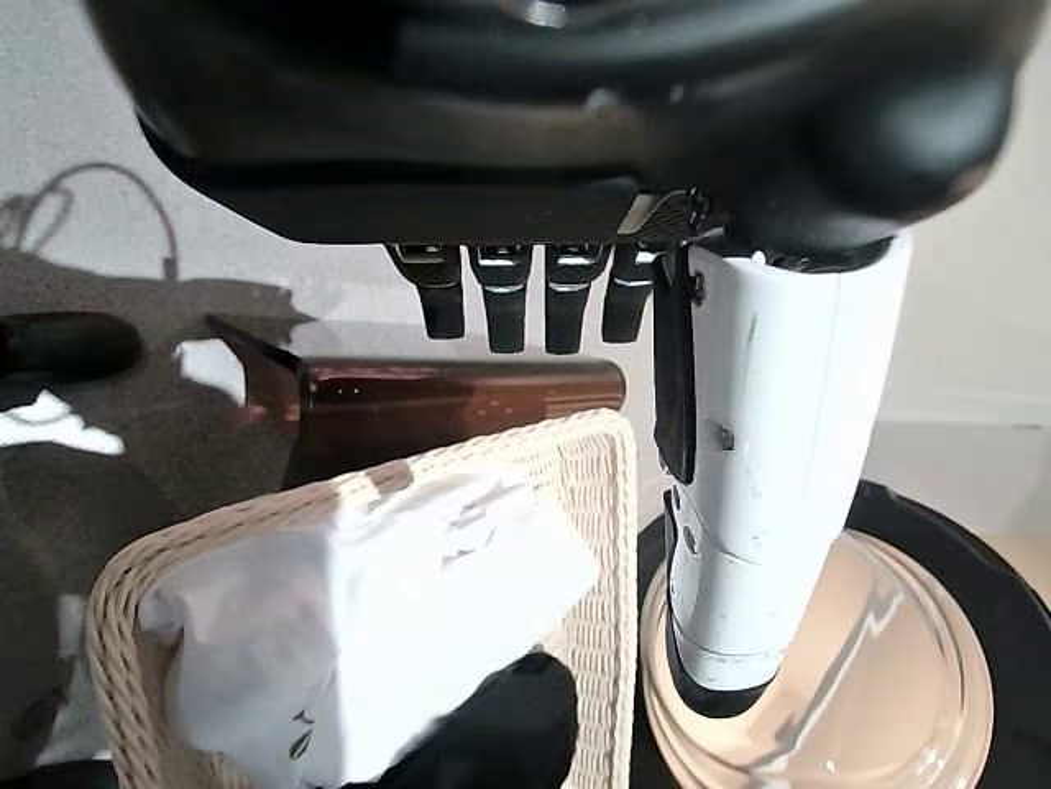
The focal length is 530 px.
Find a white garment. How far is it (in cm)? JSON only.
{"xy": [340, 628], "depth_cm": 26.0}
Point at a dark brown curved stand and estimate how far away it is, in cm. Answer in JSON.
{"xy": [363, 411], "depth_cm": 30.9}
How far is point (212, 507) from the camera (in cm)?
55.4
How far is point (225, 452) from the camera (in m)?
0.562
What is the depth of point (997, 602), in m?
0.392
